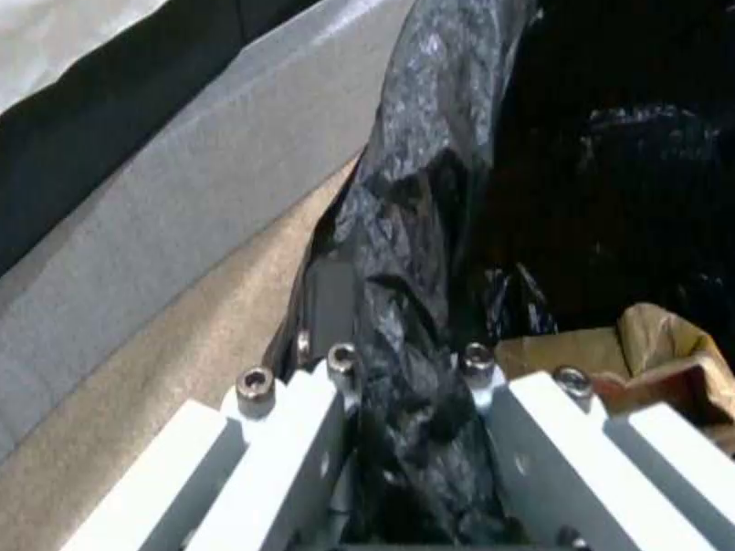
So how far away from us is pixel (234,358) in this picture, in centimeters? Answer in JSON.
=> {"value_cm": 51}
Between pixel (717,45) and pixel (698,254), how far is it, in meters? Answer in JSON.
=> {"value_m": 0.08}
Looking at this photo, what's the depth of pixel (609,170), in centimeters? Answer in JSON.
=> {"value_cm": 21}
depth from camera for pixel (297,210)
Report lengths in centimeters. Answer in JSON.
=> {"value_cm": 62}
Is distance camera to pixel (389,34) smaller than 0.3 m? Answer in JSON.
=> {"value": false}
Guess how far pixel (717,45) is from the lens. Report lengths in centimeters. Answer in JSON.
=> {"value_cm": 18}
